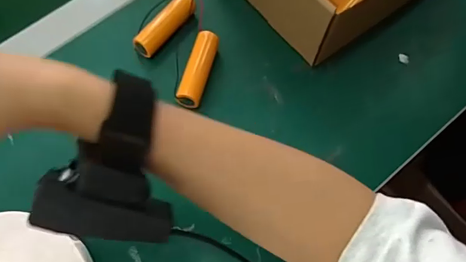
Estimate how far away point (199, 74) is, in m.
0.358
